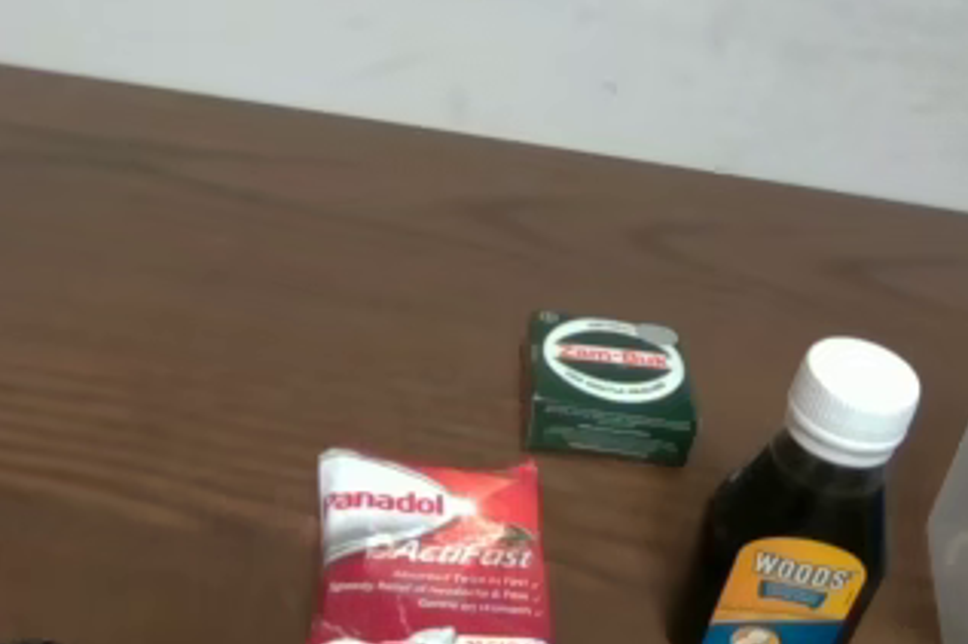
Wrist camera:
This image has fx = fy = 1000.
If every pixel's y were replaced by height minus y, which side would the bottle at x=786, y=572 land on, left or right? Right.
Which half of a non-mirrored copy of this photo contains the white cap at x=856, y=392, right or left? Right.
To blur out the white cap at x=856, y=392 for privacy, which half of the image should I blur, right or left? Right.
